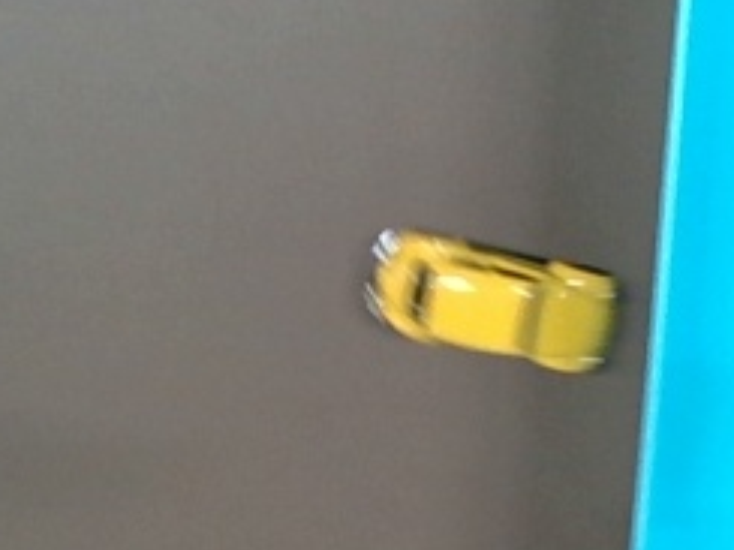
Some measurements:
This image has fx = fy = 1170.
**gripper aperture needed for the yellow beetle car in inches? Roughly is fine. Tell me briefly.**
Maybe 2 inches.

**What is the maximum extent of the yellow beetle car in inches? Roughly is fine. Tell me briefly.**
Roughly 4 inches at its longest.

